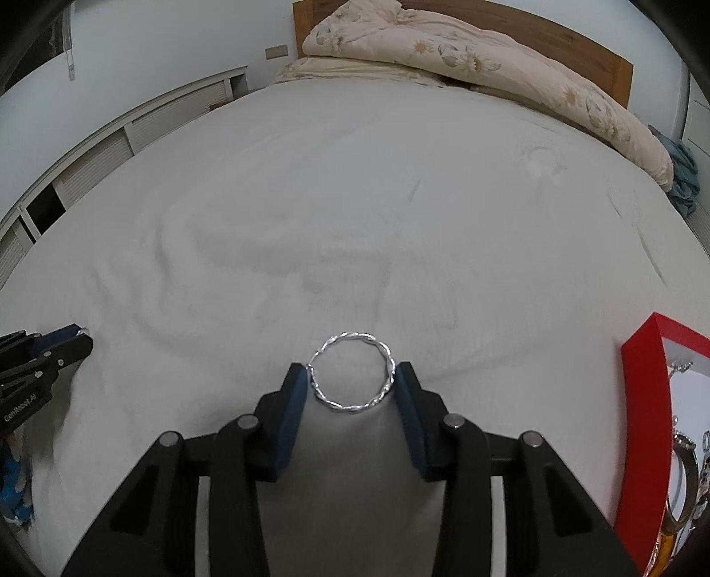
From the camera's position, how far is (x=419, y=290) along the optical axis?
149 millimetres

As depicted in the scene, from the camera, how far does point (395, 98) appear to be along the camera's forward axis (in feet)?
1.660

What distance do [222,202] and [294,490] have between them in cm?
23.6

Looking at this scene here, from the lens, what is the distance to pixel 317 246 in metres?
0.175

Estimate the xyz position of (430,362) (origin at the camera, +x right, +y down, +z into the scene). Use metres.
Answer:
(0.037, 0.030, 0.122)

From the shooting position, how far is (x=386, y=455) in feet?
0.317

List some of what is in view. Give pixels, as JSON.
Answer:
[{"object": "larger twisted silver bangle", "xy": [355, 409]}, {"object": "red jewelry box", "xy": [639, 400]}]

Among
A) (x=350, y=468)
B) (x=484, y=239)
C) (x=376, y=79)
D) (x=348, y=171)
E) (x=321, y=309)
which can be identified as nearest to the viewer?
(x=350, y=468)

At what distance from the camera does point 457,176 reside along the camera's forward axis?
236 millimetres

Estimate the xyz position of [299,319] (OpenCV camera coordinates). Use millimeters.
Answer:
(-27, 11, 140)

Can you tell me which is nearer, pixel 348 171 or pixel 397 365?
pixel 397 365

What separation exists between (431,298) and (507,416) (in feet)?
0.246

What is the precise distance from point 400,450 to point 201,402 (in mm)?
95

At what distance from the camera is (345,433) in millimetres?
103

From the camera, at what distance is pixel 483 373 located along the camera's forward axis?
0.116 metres

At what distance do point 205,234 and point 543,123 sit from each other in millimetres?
861

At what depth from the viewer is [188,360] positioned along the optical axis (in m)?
0.125

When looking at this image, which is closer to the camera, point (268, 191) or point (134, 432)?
point (134, 432)
